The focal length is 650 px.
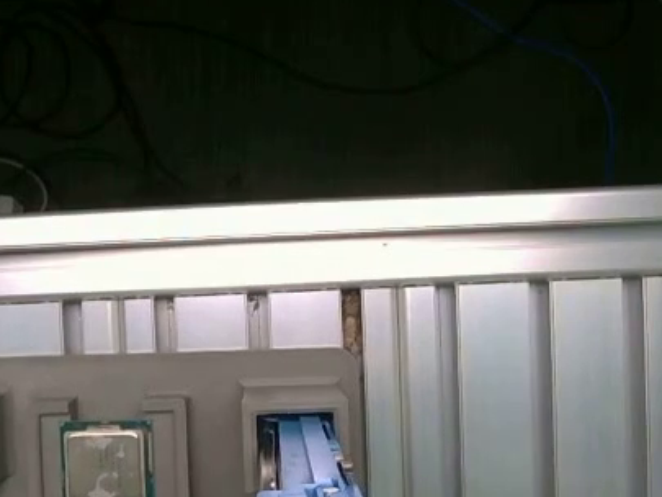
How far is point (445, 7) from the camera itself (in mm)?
1148

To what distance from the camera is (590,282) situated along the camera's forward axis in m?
0.29

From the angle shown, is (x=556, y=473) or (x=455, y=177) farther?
(x=455, y=177)

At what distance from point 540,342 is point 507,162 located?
910 millimetres

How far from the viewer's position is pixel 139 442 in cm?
24.5

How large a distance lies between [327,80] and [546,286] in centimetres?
89.6

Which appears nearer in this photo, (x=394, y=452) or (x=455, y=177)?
(x=394, y=452)

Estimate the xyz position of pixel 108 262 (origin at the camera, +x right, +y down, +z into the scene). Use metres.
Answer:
(-0.095, 0.006, 0.269)

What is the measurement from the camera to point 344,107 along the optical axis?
1.12m

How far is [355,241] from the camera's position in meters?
0.28

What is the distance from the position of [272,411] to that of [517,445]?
114 mm

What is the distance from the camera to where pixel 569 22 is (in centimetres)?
116.7

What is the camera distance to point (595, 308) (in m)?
0.29

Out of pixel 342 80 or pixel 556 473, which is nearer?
pixel 556 473

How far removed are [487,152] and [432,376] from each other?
922 millimetres

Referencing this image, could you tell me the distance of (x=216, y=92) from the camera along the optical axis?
1.11 metres

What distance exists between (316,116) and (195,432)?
912 mm

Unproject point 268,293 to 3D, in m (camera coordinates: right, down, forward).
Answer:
(-0.027, 0.019, 0.274)

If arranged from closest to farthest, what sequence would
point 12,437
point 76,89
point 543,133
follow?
point 12,437 → point 76,89 → point 543,133

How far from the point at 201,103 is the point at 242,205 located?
877 millimetres

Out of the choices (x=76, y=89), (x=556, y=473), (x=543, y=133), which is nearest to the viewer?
(x=556, y=473)

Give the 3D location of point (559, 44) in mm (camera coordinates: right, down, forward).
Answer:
(382, -341, 1165)

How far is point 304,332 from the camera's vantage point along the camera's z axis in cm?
27.4
